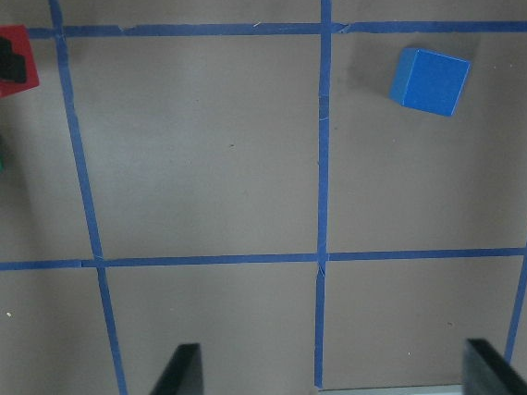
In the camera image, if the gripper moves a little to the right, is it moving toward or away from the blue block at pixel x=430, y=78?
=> Toward.
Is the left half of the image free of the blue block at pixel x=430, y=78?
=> Yes.
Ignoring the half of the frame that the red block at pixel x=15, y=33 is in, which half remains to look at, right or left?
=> Right.
